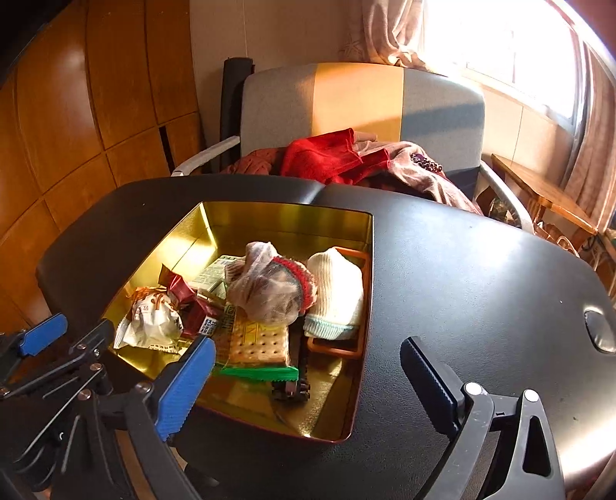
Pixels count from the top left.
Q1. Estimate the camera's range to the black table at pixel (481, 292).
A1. Roughly 10.7 inches from the viewpoint.

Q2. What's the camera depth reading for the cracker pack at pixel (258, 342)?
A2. 7.0 inches.

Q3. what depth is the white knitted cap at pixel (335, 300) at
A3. Looks like 7.4 inches.

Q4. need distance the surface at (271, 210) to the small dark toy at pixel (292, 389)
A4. About 10.0 inches.

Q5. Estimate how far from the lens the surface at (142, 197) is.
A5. Close to 22.2 inches.

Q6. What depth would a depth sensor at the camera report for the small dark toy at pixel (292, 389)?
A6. It's 6.2 inches away.

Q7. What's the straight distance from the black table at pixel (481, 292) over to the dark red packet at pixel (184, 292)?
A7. That's roughly 14.6 inches.

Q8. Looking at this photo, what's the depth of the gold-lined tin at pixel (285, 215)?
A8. It's 13.4 inches away.

